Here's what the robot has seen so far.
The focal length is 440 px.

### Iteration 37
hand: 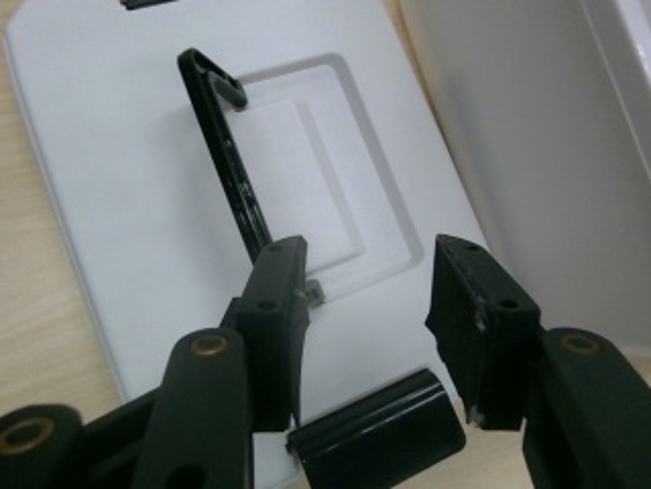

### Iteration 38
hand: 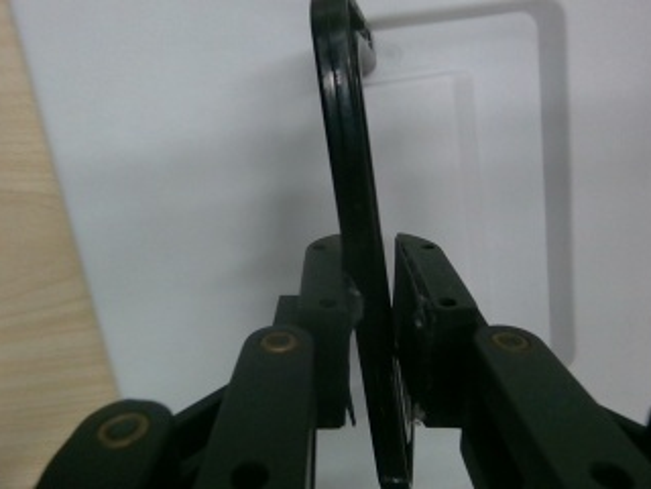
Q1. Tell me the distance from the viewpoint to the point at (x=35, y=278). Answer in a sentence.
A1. In this image, the depth of the point at (x=35, y=278) is roughly 0.146 m.

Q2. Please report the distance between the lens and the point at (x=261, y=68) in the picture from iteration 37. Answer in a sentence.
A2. The distance between the lens and the point at (x=261, y=68) in the picture from iteration 37 is 0.214 m.

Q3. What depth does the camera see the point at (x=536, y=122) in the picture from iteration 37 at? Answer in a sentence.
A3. Along the camera's viewing axis, the point at (x=536, y=122) in the picture from iteration 37 is 0.174 m out.

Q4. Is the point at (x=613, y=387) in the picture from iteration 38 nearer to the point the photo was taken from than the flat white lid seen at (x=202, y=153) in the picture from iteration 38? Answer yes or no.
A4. No

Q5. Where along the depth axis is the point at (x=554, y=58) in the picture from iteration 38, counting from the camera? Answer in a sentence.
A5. The distance between the camera and the point at (x=554, y=58) in the picture from iteration 38 comes out to 0.142 m.

